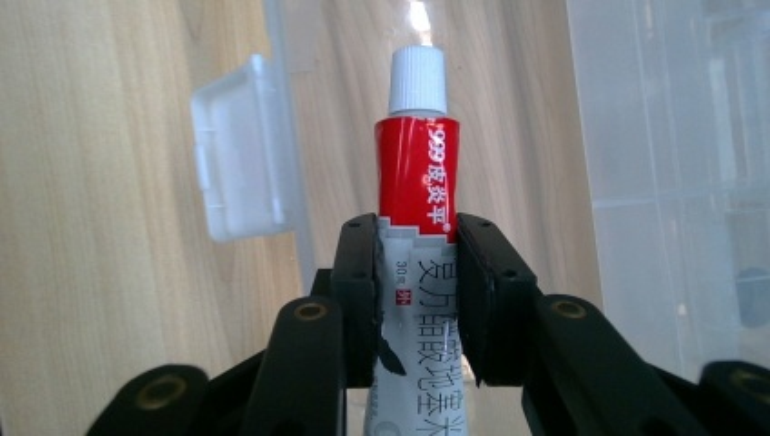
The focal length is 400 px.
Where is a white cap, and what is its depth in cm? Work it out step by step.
Location: (418, 82)
Opposite edges: (391, 79), (444, 79)
Size in pixels = 444 - 391 = 53 px
True size ≈ 1.2 cm
Distance = focal length * true size / size in pixels = 400 * 1.2 / 53 = 9.1 cm
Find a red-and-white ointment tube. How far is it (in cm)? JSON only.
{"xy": [414, 406], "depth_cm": 8.5}
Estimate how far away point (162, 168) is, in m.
0.225
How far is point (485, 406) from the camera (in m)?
0.267
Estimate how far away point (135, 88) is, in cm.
22.2
